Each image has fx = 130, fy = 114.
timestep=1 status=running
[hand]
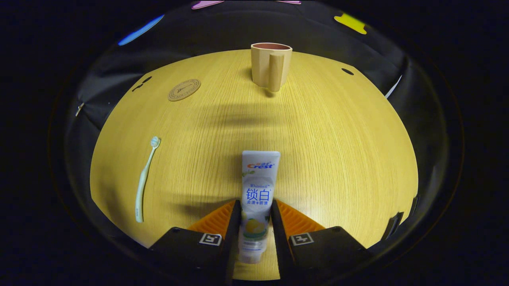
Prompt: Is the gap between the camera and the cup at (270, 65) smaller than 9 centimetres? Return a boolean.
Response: False

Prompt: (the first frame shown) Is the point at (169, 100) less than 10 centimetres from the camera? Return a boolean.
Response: False

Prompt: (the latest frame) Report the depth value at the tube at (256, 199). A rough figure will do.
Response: 11 centimetres

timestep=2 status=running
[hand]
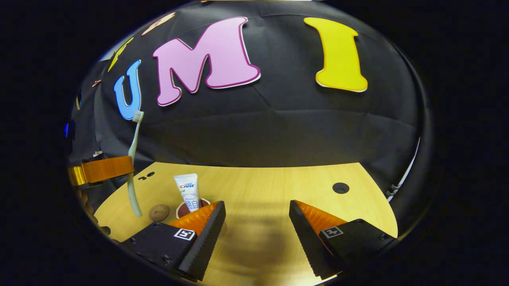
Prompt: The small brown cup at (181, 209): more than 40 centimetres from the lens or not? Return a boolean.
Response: False

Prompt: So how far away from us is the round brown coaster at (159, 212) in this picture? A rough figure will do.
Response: 26 centimetres

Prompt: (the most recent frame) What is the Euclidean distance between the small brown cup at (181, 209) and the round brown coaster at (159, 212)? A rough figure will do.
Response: 18 centimetres

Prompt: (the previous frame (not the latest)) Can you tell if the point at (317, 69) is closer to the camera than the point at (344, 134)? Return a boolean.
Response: False

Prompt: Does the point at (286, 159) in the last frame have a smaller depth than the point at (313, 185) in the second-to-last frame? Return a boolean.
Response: False

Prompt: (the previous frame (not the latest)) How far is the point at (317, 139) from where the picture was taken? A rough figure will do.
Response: 18 centimetres

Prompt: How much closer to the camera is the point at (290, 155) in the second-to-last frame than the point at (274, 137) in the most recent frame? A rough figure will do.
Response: 21 centimetres

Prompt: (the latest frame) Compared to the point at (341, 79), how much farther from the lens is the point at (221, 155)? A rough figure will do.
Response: 23 centimetres

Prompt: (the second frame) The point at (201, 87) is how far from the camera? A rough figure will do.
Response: 31 centimetres

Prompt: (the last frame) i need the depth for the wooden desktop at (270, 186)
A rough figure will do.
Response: 35 centimetres

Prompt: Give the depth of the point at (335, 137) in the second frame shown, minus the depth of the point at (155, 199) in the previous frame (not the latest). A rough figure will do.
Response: 20 centimetres

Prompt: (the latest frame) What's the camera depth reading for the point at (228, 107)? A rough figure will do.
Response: 34 centimetres

